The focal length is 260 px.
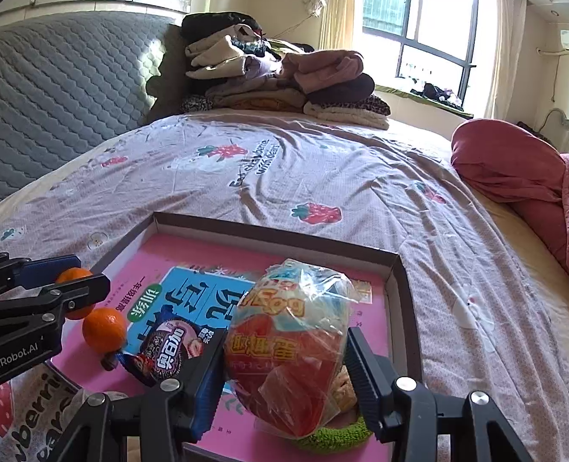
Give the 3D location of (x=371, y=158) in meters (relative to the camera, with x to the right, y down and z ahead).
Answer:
(0.203, -0.178, 0.586)

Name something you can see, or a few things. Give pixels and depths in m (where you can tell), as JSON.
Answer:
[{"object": "wrapped egg-shaped snack", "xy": [292, 352], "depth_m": 0.081}, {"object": "green ring", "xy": [330, 435]}, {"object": "cookie packet", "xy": [168, 356], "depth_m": 0.149}]

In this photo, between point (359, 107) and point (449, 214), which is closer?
point (449, 214)

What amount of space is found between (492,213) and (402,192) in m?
0.267

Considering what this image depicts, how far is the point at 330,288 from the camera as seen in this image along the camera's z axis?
0.106 metres

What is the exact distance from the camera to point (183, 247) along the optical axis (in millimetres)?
292

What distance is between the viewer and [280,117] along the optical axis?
826 millimetres

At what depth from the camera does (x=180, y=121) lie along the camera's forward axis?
0.820 meters

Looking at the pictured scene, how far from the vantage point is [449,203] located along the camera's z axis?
0.455m

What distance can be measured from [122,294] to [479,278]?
437mm

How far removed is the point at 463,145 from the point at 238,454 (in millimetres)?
865

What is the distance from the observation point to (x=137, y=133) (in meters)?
0.686

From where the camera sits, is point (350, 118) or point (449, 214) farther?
point (350, 118)

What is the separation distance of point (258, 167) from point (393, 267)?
32.2cm

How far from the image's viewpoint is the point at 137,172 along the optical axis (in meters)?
0.460

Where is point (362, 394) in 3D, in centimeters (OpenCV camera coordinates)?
(2.8, 5.6, 7.5)

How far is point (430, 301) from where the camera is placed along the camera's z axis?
248mm

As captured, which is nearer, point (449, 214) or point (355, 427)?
point (355, 427)
